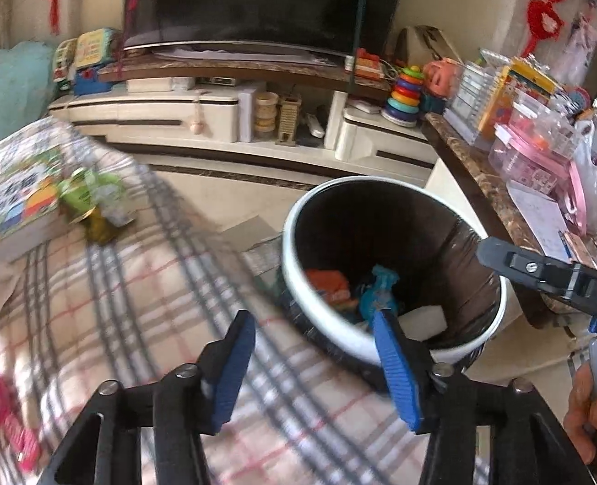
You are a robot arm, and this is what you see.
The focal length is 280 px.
When you look at this photo, can you tell me which of the two, the plaid-covered bed at pixel (x=137, y=297) or the TV cabinet at pixel (x=219, y=114), is positioned farther away from the camera that took it?
the TV cabinet
I want to know how far the TV cabinet at pixel (x=219, y=114) is from the orange snack wrapper at pixel (x=329, y=286).
95.4cm
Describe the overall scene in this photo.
A plaid-covered surface fills the foreground, with a crumpled green wrapper on its left side and a lined round bin standing beside it. Behind them is a low cabinet under a dark screen, with toys and household items around it, and a cluttered marble-like top is on the right. Black gripper parts with blue pads reach in from the bottom, and part of a person's hand shows at the right edge.
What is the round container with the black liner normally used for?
Holding trash
